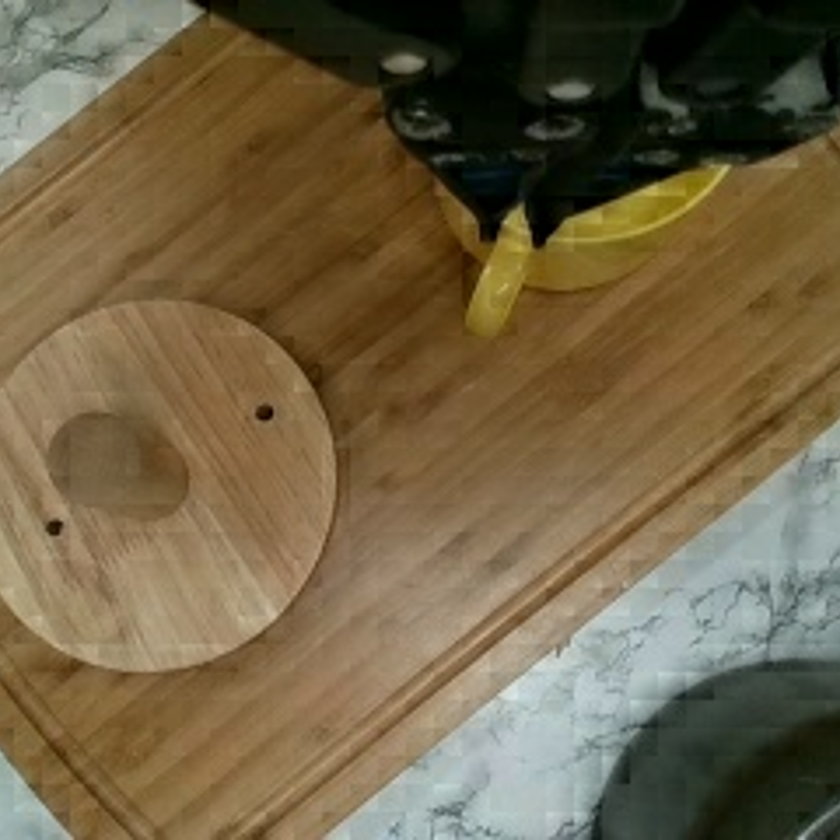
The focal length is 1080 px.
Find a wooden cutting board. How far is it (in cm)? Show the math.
Location: (544, 509)
Endpoints: (137, 67), (583, 620)
Size in pixels = √((583 - 137)² + (620 - 67)²) = 710 px
Physical size ≈ 29.6 cm
Depth = focal length × physical size / size in pixels = 1080 × 29.6 / 710 = 45.0 cm
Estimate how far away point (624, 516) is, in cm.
41.7
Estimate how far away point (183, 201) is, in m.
0.45
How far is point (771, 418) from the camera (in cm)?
42.0
